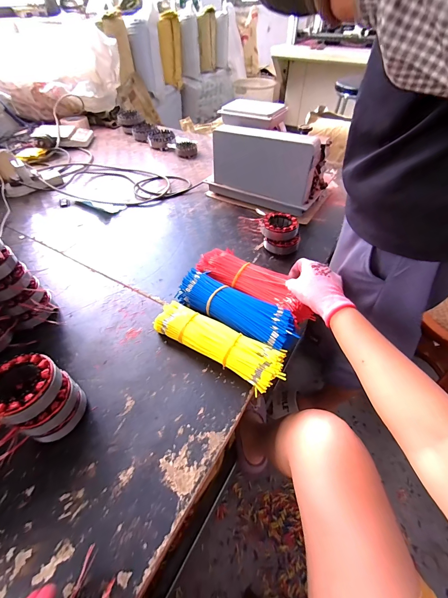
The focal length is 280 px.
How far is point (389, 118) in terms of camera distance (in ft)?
1.135

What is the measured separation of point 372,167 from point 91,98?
4.739ft

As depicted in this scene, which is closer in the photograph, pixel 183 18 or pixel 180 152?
pixel 180 152

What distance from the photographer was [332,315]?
0.404 metres

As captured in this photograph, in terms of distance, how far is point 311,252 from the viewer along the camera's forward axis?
2.331 feet

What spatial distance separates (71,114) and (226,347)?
1458 millimetres

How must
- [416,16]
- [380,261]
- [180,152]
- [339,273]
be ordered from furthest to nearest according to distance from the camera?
[180,152] → [339,273] → [380,261] → [416,16]

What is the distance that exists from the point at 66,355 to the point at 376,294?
1.828 ft

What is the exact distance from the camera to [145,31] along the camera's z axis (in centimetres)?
155.3

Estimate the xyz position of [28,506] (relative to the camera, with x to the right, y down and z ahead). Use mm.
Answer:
(-258, 273, 372)

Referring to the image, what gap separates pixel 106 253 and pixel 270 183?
1.590 feet

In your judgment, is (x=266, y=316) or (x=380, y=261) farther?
(x=266, y=316)

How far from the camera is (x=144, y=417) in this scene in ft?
1.458

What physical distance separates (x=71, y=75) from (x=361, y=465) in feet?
6.215

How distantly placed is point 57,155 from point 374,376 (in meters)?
1.340

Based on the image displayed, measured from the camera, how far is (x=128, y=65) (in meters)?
1.550

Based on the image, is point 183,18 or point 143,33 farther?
point 183,18

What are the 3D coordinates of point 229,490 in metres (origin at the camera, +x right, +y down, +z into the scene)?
(0.016, 0.573, 0.844)

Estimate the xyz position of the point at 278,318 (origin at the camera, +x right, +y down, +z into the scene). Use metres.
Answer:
(0.099, 0.036, 0.512)

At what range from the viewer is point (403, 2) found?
0.205 meters

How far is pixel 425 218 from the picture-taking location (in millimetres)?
362

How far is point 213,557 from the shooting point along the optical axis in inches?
29.08

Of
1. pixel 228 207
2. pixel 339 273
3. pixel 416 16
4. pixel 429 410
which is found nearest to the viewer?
pixel 416 16
